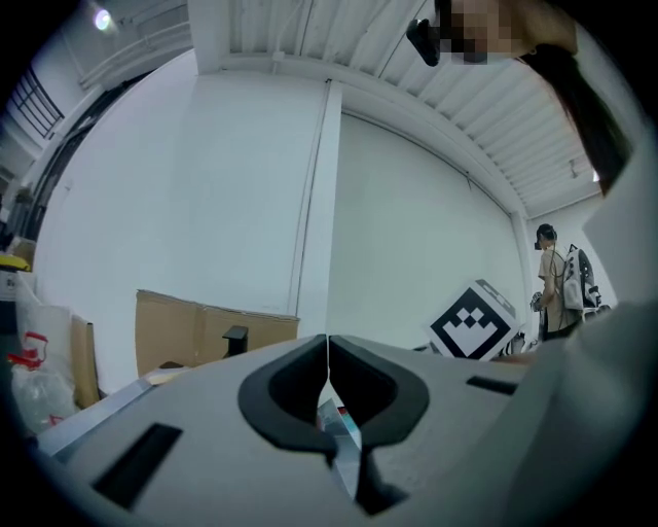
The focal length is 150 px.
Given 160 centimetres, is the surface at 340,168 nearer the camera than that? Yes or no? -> Yes.
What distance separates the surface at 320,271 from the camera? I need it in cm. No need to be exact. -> About 53 centimetres.
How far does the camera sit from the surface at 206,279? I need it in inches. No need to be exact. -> About 18 inches.
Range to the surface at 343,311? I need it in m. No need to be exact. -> About 0.73 metres.
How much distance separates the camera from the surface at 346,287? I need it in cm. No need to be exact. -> About 77 centimetres.
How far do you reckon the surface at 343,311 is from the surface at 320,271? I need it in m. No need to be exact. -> About 0.31 metres.
